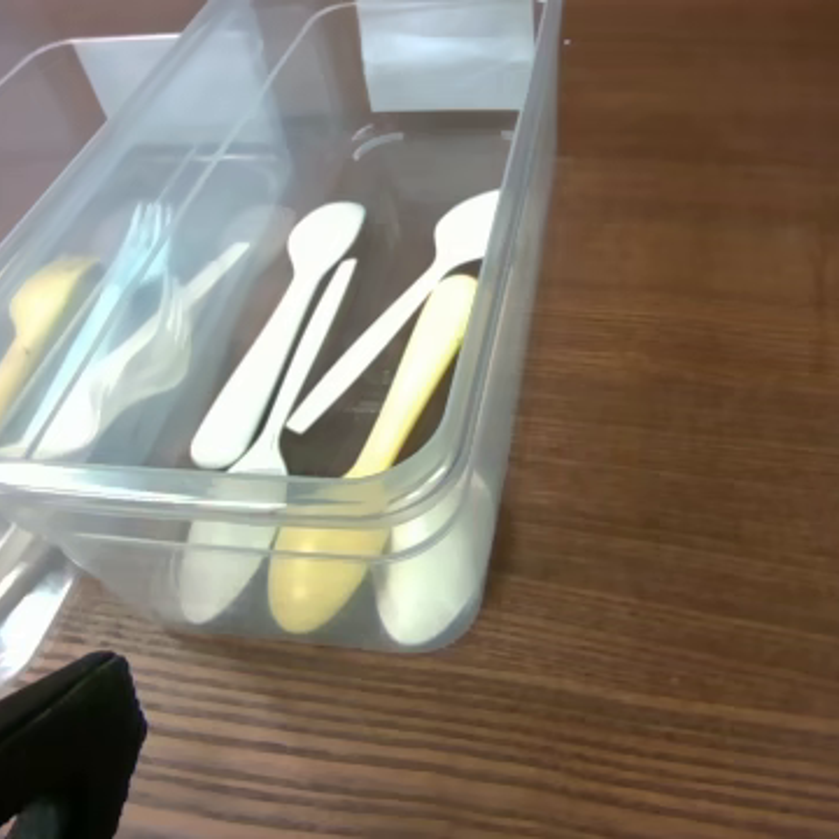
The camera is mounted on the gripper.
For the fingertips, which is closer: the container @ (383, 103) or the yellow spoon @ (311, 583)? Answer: yellow spoon
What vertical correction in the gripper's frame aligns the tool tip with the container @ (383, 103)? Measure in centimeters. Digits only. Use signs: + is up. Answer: 5.6
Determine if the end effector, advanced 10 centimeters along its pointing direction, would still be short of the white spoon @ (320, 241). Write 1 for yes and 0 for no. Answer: 1
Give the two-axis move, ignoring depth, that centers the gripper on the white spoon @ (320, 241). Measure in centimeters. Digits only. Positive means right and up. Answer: (-8.5, 0.1)
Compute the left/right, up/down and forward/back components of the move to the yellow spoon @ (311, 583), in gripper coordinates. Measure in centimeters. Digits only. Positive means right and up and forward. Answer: (-4.7, -4.3, 7.9)
